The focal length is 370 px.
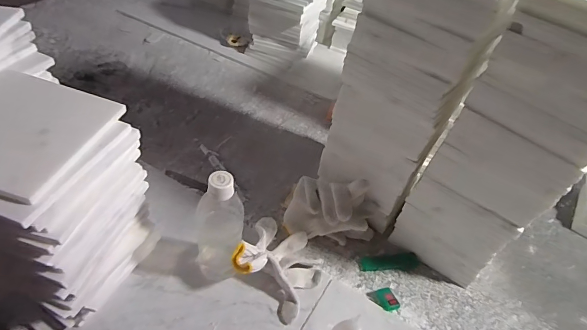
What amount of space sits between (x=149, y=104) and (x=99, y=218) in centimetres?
52.1

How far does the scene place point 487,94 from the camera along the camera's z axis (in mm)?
447

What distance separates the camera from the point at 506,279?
65.0cm

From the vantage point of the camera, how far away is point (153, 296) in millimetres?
540

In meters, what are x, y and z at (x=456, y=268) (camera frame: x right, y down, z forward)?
(0.276, 0.176, 0.624)

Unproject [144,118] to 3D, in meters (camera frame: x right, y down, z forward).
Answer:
(-0.337, -0.105, 0.833)

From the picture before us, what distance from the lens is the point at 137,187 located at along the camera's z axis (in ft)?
1.552

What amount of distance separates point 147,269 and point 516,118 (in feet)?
1.813

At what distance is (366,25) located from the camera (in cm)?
48.7

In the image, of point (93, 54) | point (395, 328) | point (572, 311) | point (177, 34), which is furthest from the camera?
point (177, 34)

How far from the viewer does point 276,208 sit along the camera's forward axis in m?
0.706

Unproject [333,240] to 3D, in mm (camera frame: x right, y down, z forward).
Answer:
(73, 136, 659)

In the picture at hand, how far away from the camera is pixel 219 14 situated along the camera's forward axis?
1250mm

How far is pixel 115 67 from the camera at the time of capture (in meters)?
0.973

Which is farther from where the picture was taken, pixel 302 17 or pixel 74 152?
pixel 302 17

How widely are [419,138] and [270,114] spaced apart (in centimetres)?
46.1

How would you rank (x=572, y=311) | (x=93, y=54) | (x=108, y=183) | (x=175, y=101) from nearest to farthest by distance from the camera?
(x=108, y=183), (x=572, y=311), (x=175, y=101), (x=93, y=54)

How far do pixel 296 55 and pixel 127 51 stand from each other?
47.8 centimetres

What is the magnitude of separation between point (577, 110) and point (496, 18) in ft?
0.431

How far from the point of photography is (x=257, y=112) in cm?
90.6

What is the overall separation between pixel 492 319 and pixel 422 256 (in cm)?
14.0

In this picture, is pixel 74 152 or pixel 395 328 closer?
pixel 74 152

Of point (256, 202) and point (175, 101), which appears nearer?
point (256, 202)
